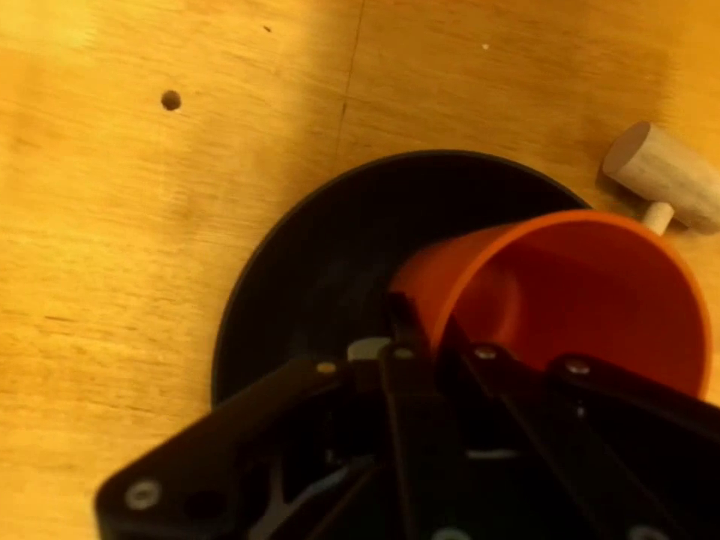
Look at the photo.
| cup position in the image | x=591, y=292 |
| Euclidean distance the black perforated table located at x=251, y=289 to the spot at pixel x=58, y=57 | no black perforated table in view |
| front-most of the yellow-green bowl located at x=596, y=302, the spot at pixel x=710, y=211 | yellow-green bowl not visible |
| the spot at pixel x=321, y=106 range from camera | 26.3 cm |
